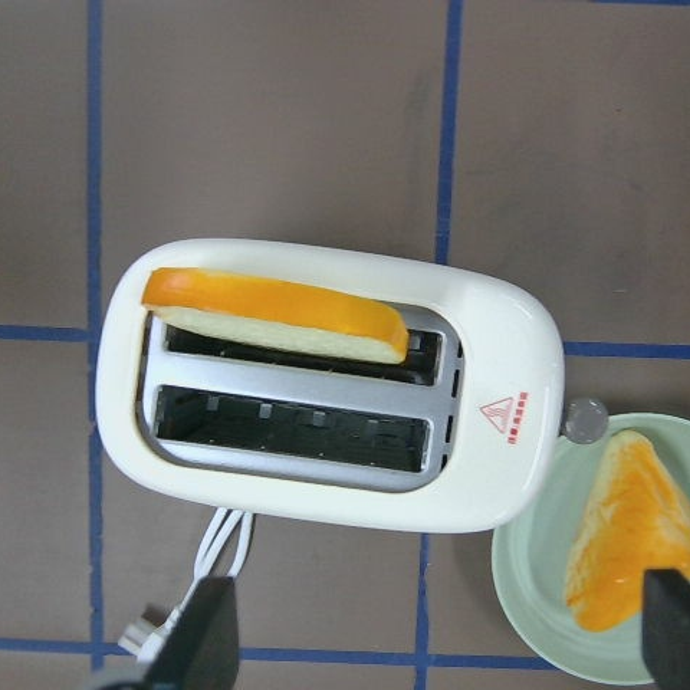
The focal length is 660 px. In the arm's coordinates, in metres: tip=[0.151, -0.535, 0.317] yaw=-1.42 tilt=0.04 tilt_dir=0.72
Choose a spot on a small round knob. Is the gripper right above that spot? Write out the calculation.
Small round knob: at (584, 420)
Where the gripper would land: (419, 444)
Error right in the image ≈ 0.083 m
Error up in the image ≈ 0.009 m
Image right, in the arm's axes = (cos(yaw), sin(yaw)) = (cos(-1.42), sin(-1.42)) = (0.150, -0.989)
Image up, in the arm's axes = (-sin(yaw), cos(yaw)) = (0.989, 0.150)
Move = error right * image right + error up * image up = 0.083 * (0.150, -0.989) + 0.009 * (0.989, 0.150) = (0.021, -0.081) m
Target = tip + move = (0.151, -0.535) + (0.021, -0.081) = (0.172, -0.616) m
Length of the move = sqrt(0.021^2 + (-0.081)^2) = 0.084 m
Lined up (within 0.02 m)? 0.084 >= 0.02, so no
